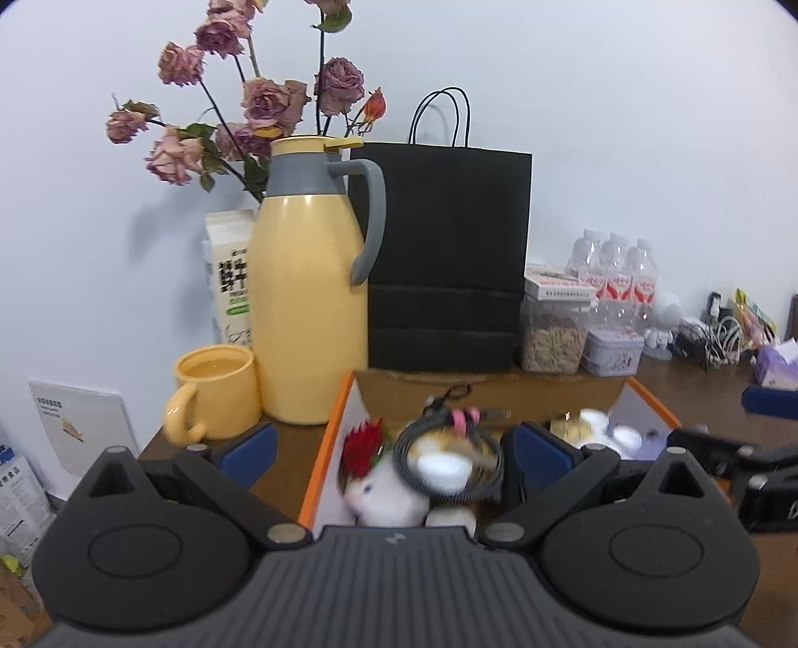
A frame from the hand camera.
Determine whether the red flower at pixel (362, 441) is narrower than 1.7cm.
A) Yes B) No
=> B) No
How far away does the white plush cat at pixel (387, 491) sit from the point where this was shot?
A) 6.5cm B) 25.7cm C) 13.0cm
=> B) 25.7cm
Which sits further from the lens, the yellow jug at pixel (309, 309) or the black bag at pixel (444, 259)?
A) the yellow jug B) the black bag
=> B) the black bag
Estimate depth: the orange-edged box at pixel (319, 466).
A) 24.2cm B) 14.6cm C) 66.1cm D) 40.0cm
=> A) 24.2cm
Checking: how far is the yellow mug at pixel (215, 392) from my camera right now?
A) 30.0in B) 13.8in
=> B) 13.8in
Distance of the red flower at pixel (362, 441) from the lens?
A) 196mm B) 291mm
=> B) 291mm
